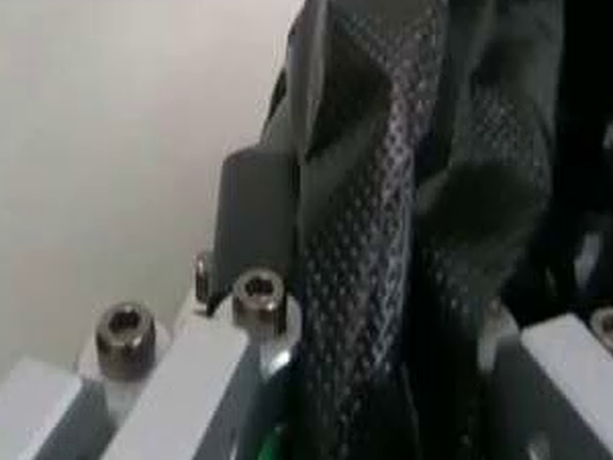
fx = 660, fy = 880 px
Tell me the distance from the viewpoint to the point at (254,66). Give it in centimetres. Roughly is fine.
Roughly 41 cm.
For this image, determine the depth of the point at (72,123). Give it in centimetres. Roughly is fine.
Roughly 40 cm.
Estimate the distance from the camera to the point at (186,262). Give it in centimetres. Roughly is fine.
Roughly 45 cm.
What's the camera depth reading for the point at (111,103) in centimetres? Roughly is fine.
Roughly 40 cm.
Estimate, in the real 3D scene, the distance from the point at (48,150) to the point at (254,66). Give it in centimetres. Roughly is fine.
Roughly 13 cm.
